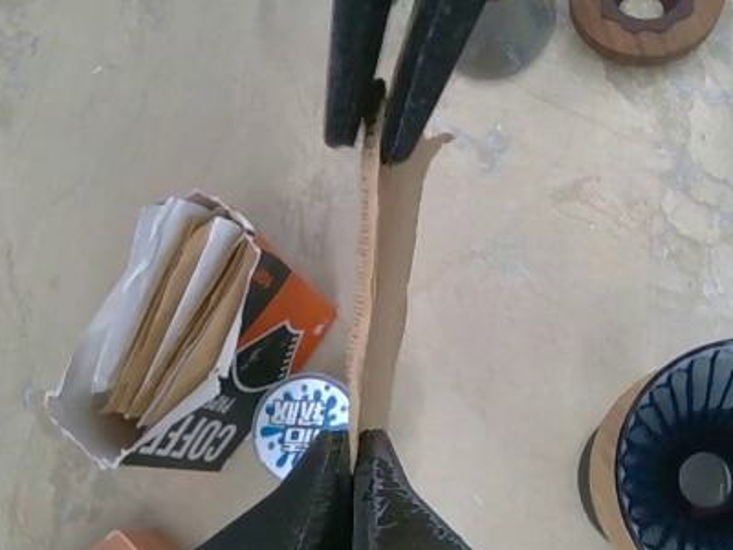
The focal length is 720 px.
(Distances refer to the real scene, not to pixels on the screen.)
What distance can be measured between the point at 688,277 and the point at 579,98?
0.144 metres

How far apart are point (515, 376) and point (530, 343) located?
23 mm

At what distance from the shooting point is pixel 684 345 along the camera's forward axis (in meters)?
0.432

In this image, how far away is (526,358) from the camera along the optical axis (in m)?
0.449

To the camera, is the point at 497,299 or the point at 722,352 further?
the point at 497,299

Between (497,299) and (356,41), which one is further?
(497,299)

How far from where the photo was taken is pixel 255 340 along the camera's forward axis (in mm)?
403

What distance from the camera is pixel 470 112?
19.94 inches

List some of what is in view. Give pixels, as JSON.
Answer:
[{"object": "filter", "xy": [380, 286]}]

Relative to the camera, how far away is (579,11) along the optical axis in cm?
48.5

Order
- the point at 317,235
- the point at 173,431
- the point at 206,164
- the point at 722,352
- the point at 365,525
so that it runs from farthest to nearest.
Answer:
the point at 206,164, the point at 317,235, the point at 173,431, the point at 722,352, the point at 365,525

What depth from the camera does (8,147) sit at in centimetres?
57.7

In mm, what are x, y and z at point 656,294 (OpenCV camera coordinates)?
(184, 12, 445)

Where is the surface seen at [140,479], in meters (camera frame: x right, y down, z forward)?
(-0.153, 0.138, 0.476)

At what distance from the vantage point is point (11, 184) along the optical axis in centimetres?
56.6

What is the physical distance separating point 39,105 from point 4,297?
0.158 metres

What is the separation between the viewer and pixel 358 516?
9.6 cm

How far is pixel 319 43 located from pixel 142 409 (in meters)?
0.311
